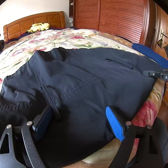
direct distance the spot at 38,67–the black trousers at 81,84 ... 12 cm
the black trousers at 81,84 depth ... 15 cm
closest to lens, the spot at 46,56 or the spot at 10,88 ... The spot at 10,88
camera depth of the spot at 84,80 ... 15 cm
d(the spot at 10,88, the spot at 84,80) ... 18 cm
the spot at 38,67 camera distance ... 18 cm
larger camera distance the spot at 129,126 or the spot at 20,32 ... The spot at 20,32
